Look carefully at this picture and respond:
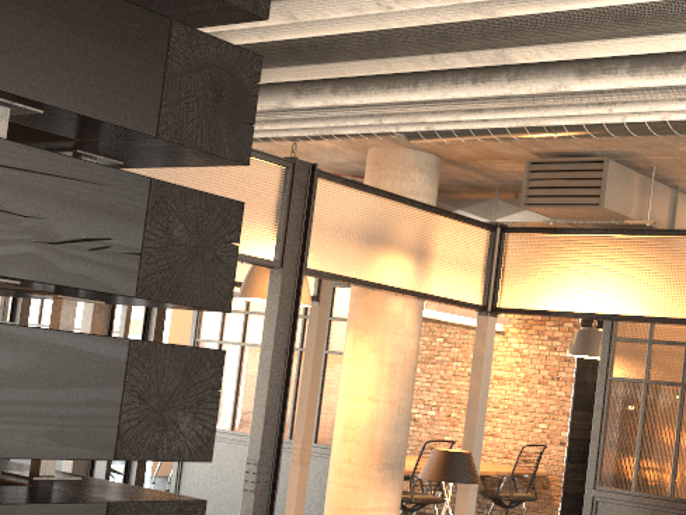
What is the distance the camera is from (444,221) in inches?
309

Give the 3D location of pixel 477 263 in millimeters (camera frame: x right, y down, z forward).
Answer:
(939, 37, 8126)

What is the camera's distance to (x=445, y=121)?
17.5 feet

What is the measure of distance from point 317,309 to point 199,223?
20.5 ft

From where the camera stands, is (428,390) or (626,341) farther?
(428,390)

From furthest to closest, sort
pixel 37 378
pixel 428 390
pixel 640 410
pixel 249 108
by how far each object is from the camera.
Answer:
pixel 428 390 → pixel 640 410 → pixel 249 108 → pixel 37 378

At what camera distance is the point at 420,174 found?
7.87 meters

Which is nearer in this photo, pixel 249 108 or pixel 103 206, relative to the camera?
pixel 103 206

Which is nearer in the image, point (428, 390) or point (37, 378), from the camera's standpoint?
point (37, 378)

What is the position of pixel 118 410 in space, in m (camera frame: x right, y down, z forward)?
(-0.51, 0.36, 2.89)

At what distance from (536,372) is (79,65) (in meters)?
11.2

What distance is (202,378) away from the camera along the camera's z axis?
121 inches

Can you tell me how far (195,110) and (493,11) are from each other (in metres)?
1.11

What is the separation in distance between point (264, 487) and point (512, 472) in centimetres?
607

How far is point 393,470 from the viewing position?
7.71m

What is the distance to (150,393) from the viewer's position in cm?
295

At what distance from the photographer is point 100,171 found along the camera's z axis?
112 inches

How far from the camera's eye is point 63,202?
2780 millimetres

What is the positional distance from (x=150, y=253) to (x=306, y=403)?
6.37 meters

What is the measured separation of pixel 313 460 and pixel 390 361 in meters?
3.12

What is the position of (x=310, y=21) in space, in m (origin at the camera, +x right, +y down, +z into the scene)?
(-0.10, -0.81, 4.19)

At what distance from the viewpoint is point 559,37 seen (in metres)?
3.74

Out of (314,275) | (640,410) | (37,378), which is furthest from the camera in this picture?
(640,410)
